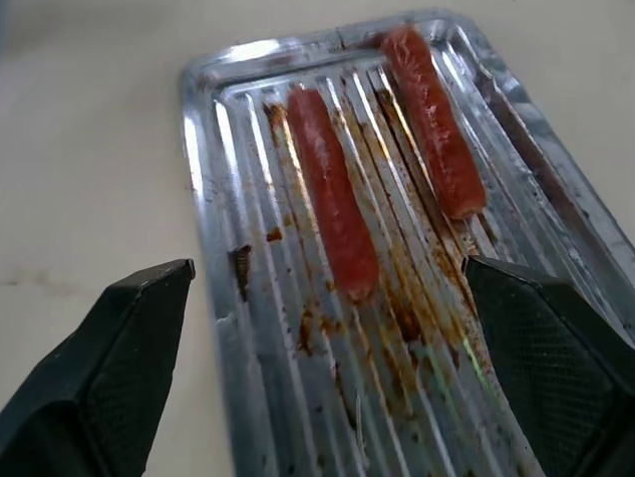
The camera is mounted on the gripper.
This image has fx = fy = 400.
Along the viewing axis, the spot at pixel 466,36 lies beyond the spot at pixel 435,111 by 3.4cm.
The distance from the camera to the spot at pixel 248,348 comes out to 13.2cm.
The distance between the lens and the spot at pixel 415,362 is 13.4cm.
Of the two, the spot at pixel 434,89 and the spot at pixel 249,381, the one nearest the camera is the spot at pixel 249,381.
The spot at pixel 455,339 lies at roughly 13.8cm from the camera.
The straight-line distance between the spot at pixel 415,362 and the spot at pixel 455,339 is 1.6cm.
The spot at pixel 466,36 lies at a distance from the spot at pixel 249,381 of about 18.8cm.
